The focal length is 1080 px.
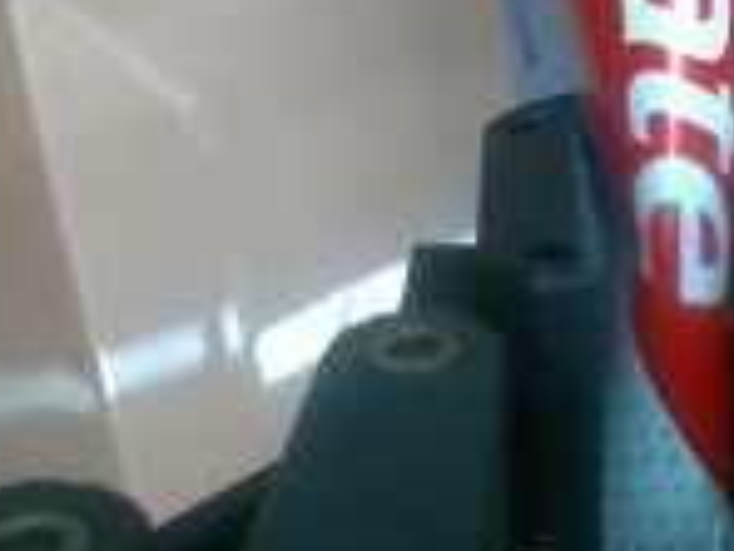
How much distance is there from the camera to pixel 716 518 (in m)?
0.09

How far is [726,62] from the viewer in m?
0.09

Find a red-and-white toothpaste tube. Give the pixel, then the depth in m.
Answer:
[652,116], 0.093 m

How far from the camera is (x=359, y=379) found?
7.7cm

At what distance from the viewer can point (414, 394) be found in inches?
2.93

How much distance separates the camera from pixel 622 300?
0.298ft

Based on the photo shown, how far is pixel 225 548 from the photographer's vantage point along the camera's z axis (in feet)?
0.25

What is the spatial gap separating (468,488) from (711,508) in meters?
0.03

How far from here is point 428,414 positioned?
7.2cm

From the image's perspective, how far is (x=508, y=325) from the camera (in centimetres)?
8.3

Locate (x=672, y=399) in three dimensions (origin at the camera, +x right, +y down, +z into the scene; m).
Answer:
(0.026, 0.011, 0.088)

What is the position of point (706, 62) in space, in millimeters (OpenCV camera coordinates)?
(30, -19, 93)
